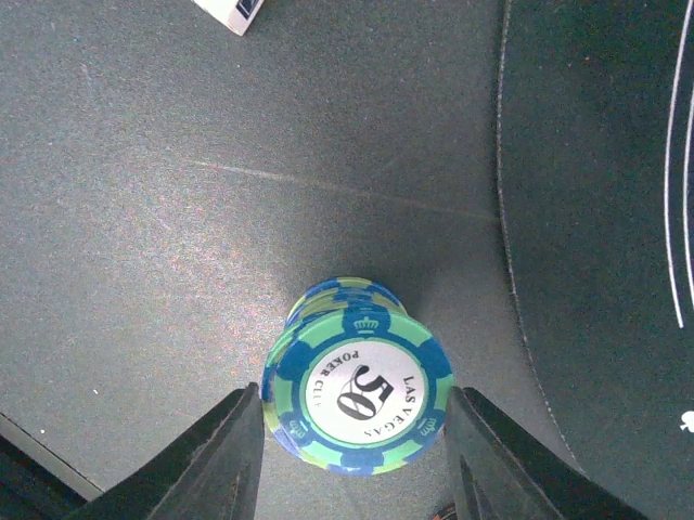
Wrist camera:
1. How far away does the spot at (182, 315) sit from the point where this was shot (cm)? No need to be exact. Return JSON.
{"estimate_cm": 13}
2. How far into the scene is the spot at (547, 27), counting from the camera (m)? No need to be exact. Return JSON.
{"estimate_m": 0.11}
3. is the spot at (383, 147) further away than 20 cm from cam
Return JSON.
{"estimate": false}
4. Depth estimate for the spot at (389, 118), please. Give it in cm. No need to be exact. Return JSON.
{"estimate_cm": 11}
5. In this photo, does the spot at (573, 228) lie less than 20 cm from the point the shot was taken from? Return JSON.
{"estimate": true}
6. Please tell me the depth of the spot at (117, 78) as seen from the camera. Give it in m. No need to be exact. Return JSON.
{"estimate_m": 0.11}
